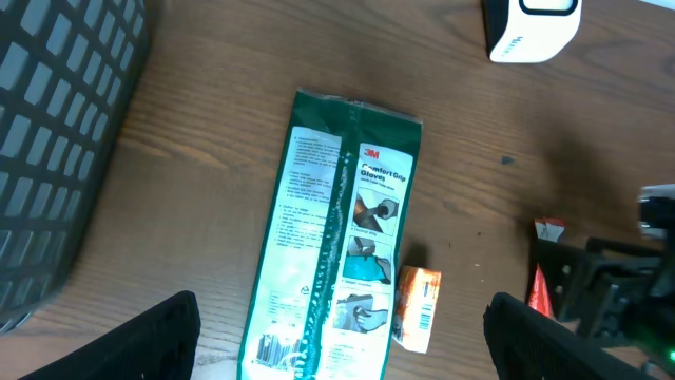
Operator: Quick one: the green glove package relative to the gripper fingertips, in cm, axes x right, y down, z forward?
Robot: (-1.9, 9.4, 21.5)
